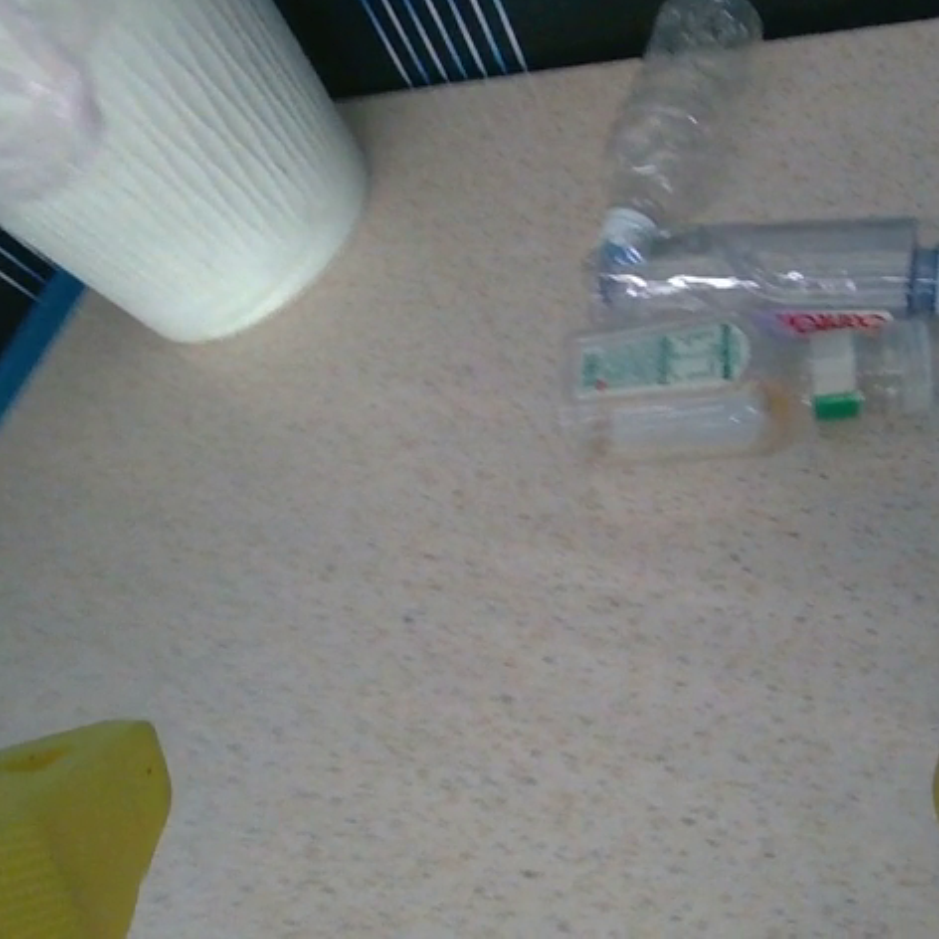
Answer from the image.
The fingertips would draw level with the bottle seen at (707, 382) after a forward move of 9.8 inches.
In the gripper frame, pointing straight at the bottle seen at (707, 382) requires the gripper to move down.
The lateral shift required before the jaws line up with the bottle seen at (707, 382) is 2.8 inches to the right.
